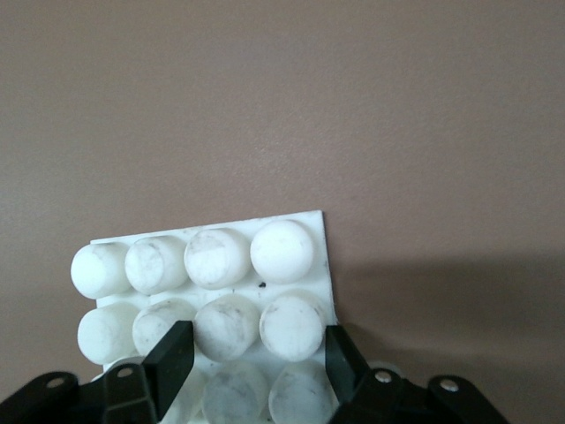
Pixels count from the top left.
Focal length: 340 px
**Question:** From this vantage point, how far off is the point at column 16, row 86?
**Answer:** 21.9 cm

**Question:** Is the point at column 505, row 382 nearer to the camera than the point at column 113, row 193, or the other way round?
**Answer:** the point at column 505, row 382

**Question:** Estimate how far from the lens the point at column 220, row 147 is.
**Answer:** 17.9 cm

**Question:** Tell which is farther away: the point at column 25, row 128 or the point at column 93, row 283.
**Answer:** the point at column 25, row 128

